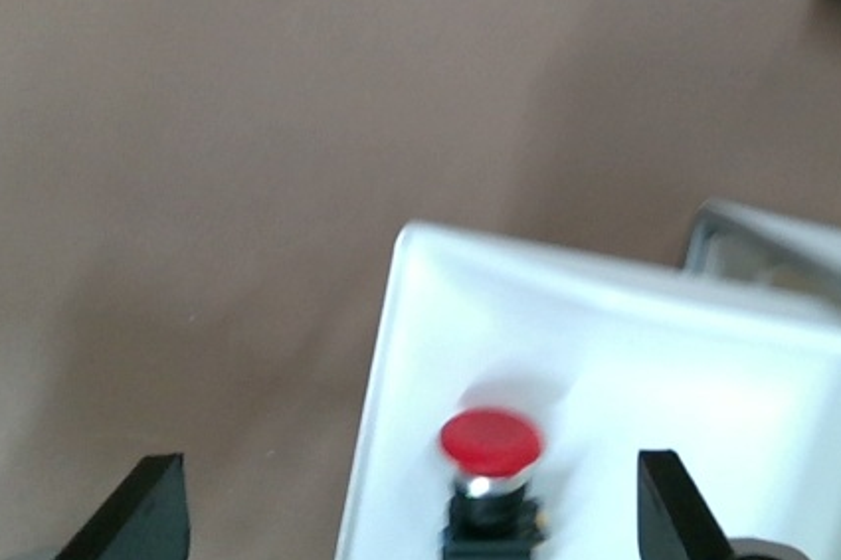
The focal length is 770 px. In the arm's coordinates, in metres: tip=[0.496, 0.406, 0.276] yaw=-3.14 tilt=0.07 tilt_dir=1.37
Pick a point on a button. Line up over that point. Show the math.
Button: pixel (489, 521)
Spot straight below the gripper: (433, 290)
Offset right in the image: about 0.020 m
Offset up in the image: about -0.083 m
Image right, in the arm's axes = (cos(yaw), sin(yaw)) = (cos(-3.14), sin(-3.14)) = (-1.000, -0.002)
Image up, in the arm's axes = (-sin(yaw), cos(yaw)) = (0.002, -1.000)
Move = offset right * image right + offset up * image up = 0.020 * (-1.000, -0.002) + (-0.083) * (0.002, -1.000) = (-0.020, 0.083) m
Target = tip + move = (0.496, 0.406) + (-0.020, 0.083) = (0.476, 0.489) m
Distance to move = sqrt((-0.020)^2 + 0.083^2) = 0.085 m
Already lined up (within 0.02 m)? 0.085 >= 0.02, so no
